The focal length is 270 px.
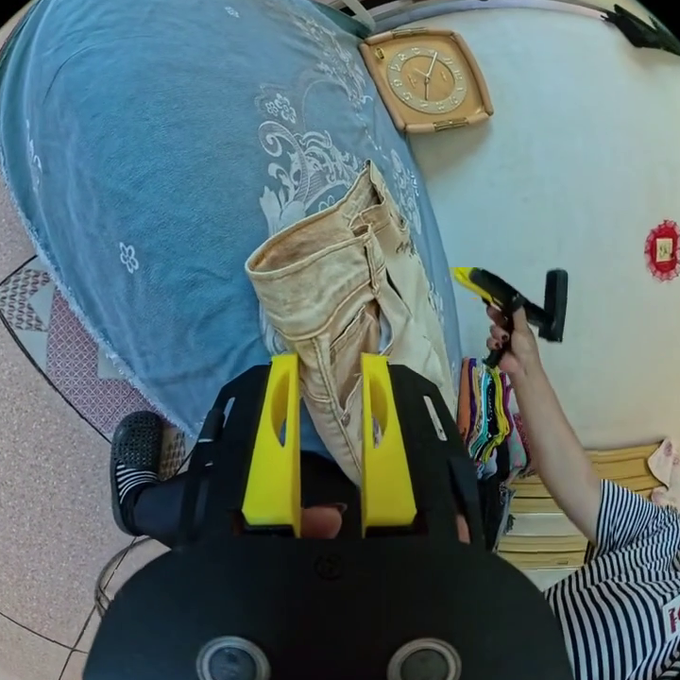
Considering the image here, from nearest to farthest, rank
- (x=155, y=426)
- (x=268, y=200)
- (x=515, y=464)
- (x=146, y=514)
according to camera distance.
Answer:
(x=268, y=200)
(x=146, y=514)
(x=155, y=426)
(x=515, y=464)

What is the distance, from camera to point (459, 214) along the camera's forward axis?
44.32 inches

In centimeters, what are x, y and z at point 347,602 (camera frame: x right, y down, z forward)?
(0.2, 5.1, 3.6)

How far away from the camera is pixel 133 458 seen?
54.0cm

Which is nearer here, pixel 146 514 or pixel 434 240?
pixel 146 514

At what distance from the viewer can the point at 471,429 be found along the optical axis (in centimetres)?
122.8

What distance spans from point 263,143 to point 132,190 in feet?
0.53

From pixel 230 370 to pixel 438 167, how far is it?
4.130ft

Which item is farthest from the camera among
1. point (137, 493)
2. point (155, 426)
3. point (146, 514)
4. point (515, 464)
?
point (515, 464)

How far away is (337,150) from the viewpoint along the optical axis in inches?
15.98

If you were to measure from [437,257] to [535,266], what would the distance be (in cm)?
58.2

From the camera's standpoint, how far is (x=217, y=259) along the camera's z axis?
0.20m

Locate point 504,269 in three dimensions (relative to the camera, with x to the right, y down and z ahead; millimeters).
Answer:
(840, -375, 1199)

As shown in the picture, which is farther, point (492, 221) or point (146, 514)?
point (492, 221)

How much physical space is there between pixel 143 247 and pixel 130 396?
0.66 m

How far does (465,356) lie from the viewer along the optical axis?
5.206 feet

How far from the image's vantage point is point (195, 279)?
0.638 ft

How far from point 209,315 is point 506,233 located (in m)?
1.36

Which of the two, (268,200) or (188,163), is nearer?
(188,163)

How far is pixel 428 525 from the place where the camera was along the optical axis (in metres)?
0.06

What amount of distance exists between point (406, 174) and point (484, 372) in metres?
1.11

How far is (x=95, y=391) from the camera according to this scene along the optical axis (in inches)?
20.40

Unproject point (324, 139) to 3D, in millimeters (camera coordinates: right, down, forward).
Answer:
(-22, -327, 367)
